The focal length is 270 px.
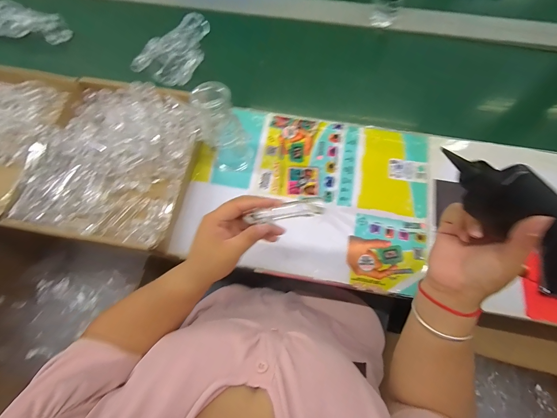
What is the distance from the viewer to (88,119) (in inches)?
20.91

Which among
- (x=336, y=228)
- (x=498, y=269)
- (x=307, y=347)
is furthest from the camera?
(x=336, y=228)

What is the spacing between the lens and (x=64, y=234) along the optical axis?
0.477 metres

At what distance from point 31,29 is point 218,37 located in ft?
1.613

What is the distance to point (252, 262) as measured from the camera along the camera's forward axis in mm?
512

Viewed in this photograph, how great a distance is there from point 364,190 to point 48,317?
893 millimetres

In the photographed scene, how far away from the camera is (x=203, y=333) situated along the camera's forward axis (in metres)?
0.329

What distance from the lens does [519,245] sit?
9.03 inches

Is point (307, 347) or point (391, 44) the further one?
point (391, 44)

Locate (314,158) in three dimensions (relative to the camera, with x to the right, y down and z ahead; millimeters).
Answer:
(76, -103, 546)

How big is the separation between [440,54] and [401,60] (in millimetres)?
107

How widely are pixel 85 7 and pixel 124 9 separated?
0.316 feet

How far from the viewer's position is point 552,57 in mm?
646

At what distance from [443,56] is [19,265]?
132.8 centimetres

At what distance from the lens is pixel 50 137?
0.502 metres

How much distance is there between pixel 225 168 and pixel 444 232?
1.375 ft

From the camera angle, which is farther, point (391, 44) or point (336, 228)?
point (391, 44)

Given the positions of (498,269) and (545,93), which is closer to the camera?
(498,269)

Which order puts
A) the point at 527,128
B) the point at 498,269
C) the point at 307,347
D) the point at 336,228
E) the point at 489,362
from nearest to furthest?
the point at 498,269, the point at 307,347, the point at 336,228, the point at 489,362, the point at 527,128

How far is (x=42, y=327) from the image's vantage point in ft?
2.480

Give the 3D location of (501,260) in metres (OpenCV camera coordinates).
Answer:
(0.208, 0.048, 0.240)

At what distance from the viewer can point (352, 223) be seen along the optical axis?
1.655 feet

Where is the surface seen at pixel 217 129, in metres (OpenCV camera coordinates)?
(-0.112, -0.148, 0.503)
